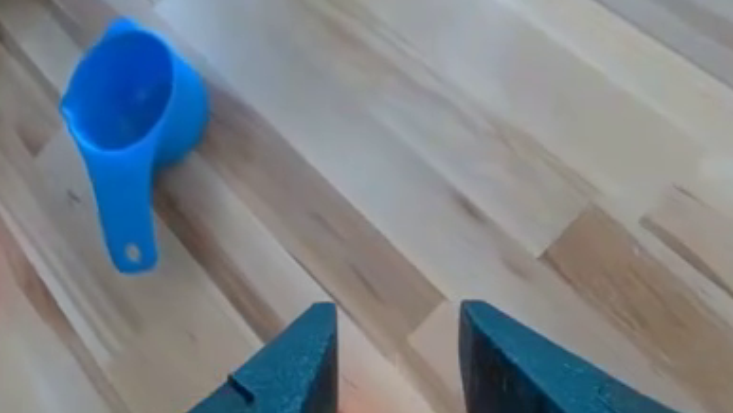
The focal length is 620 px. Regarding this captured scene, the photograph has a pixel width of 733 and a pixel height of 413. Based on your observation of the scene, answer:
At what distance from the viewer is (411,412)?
302mm

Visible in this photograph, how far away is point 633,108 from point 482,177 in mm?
79

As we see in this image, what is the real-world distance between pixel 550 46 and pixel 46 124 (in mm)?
333

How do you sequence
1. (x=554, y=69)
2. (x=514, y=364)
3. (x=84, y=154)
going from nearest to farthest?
(x=514, y=364)
(x=554, y=69)
(x=84, y=154)

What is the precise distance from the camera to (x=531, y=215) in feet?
1.007

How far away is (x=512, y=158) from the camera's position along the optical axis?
0.317 meters

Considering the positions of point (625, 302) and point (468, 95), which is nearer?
point (625, 302)

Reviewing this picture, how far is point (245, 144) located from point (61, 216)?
0.454ft

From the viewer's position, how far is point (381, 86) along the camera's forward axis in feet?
1.145

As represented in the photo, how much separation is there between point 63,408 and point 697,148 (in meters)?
0.376

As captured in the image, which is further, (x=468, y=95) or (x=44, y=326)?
(x=44, y=326)

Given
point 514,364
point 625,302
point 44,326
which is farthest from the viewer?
point 44,326

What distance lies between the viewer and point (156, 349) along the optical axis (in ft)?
1.157

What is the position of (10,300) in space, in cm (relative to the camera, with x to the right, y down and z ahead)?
(-23.4, 6.2, 39.4)

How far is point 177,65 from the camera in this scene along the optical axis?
34.0 cm

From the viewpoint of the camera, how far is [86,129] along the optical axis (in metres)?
0.357

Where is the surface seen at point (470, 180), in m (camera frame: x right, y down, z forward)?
(0.054, -0.013, 0.320)

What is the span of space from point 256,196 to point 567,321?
182mm

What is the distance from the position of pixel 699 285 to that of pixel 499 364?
0.767 ft

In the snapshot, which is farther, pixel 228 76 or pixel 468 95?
pixel 228 76

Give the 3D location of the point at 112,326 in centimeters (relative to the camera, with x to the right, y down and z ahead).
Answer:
(-15.4, 7.3, 36.6)

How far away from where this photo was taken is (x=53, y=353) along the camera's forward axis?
37.4 centimetres

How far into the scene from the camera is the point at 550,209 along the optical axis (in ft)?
1.002
